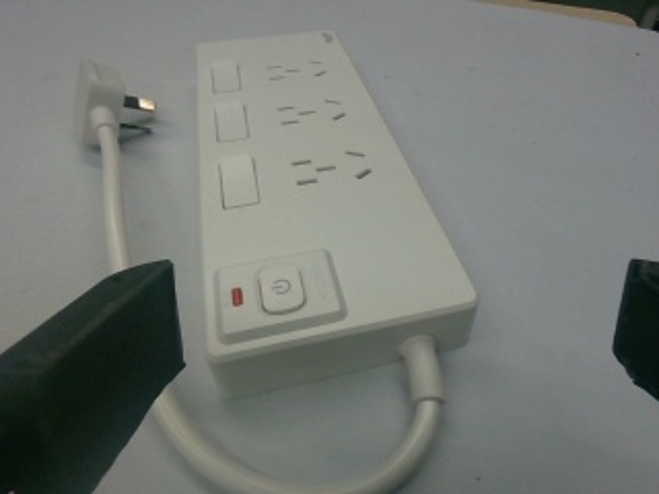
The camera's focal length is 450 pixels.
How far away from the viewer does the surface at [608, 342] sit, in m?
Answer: It's roughly 0.155 metres from the lens.
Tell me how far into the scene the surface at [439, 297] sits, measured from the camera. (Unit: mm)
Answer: About 140 millimetres from the camera.
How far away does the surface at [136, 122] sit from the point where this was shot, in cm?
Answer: The depth is 25.7 centimetres.
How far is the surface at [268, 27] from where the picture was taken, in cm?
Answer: It's about 34.9 centimetres away.
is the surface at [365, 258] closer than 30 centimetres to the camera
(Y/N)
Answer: Y
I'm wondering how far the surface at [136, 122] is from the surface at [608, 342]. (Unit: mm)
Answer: 254 millimetres or so.
